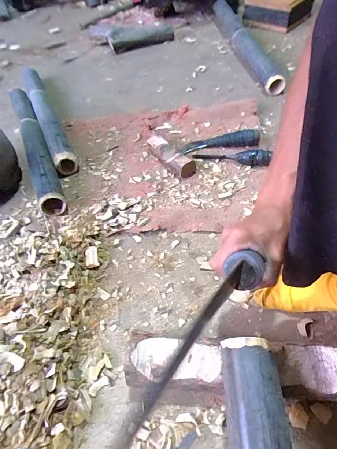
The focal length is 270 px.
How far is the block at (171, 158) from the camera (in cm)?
70.7
